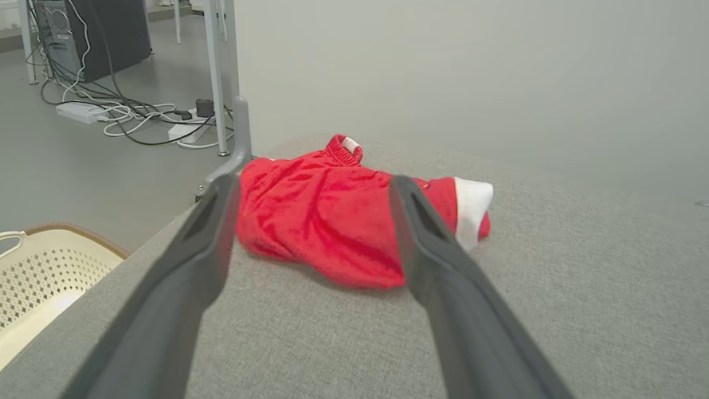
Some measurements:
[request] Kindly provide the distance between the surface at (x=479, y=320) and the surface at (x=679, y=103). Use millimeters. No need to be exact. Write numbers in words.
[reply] seven hundred sixty-five millimetres
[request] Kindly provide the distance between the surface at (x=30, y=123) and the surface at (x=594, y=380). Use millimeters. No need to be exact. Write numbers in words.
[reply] one thousand eight hundred sixty millimetres
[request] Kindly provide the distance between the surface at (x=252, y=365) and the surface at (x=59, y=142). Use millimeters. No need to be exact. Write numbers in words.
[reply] one thousand four hundred fifty-six millimetres
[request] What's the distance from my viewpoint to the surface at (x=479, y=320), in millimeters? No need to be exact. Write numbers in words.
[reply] sixty-nine millimetres
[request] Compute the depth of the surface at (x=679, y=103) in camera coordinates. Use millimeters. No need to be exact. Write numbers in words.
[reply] six hundred twenty-four millimetres
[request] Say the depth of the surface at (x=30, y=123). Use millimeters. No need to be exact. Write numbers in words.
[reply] one thousand three hundred ninety-four millimetres
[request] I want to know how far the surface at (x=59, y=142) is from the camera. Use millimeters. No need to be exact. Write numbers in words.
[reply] one thousand two hundred seventy-seven millimetres
